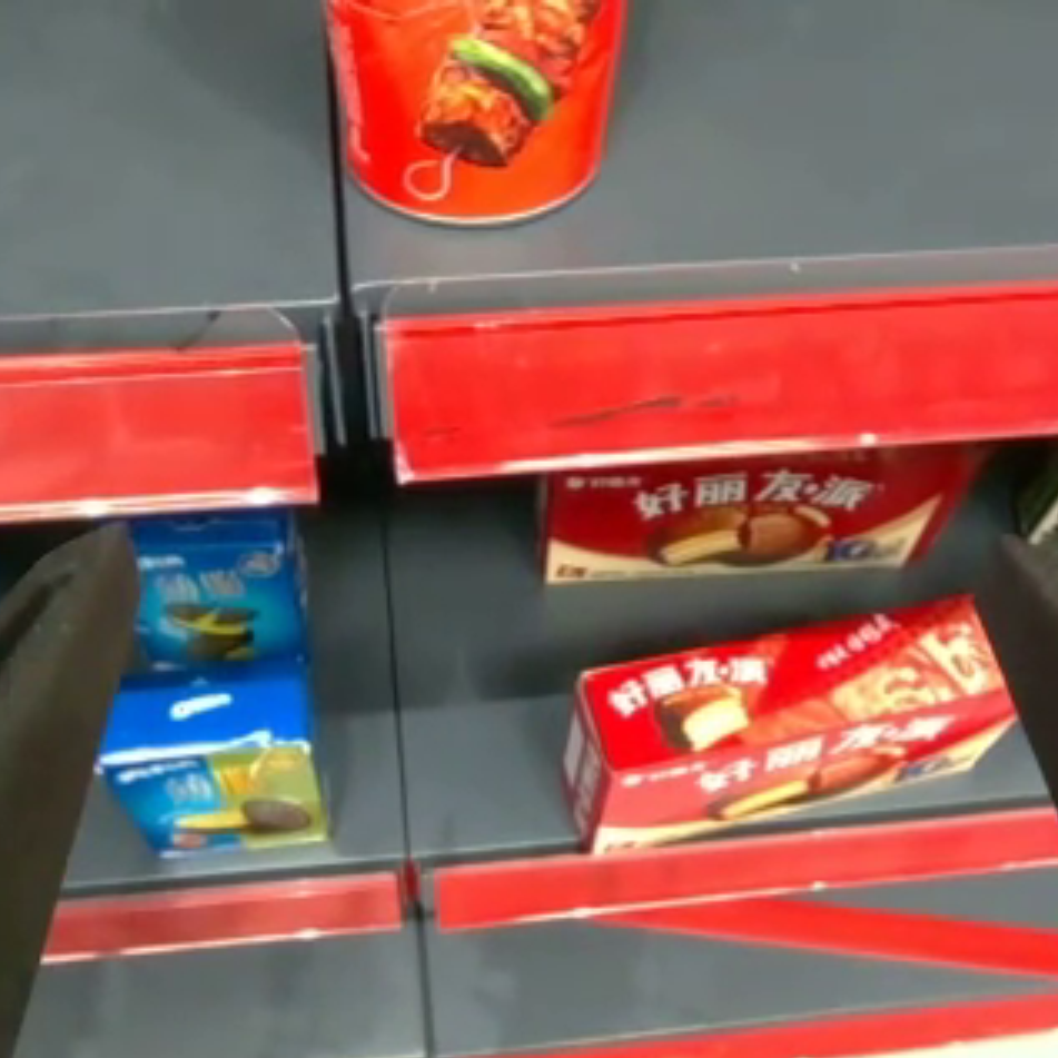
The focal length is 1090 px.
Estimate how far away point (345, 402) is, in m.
0.268
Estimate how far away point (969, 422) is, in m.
0.284
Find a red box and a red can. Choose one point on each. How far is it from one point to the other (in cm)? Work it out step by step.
Red box: pixel (735, 732), depth ≈ 54.1 cm
Red can: pixel (475, 78), depth ≈ 23.4 cm
Gap across the image ≈ 21.8 cm
Depth gap = 54.1 - 23.4 = 30.7 cm
Distance = sqrt(gap across the image^2 + depth gap^2) = sqrt(21.8^2 + 30.7^2) = 37.7 cm
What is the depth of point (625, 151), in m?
0.283
